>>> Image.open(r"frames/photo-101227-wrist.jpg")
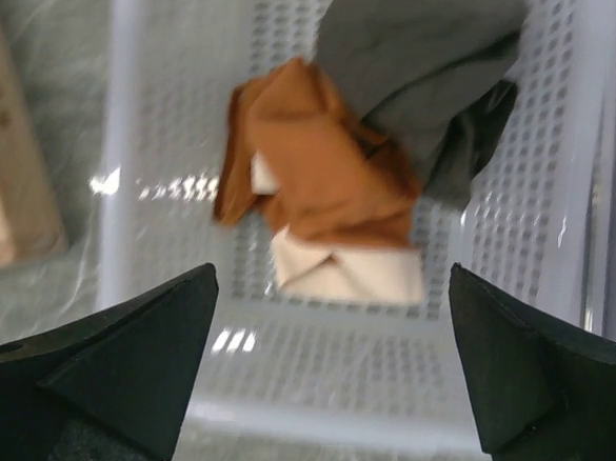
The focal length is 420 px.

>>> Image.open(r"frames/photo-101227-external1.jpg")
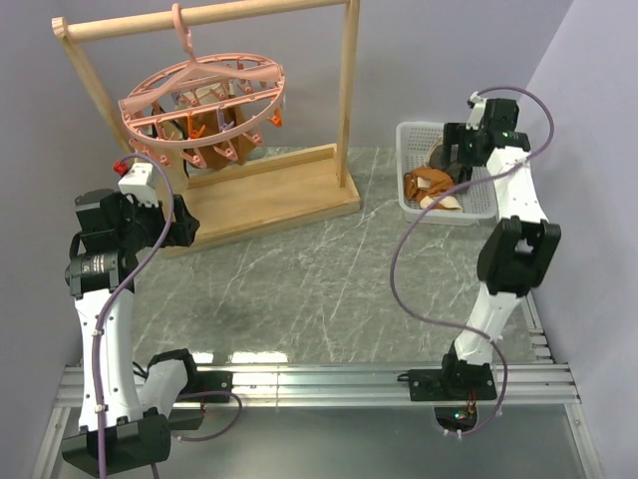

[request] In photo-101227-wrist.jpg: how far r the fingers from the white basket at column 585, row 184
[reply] 16.3 centimeters
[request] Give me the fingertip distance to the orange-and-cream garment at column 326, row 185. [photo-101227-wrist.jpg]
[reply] 11.2 centimeters
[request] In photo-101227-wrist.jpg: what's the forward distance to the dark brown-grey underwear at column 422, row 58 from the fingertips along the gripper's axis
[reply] 13.9 centimeters
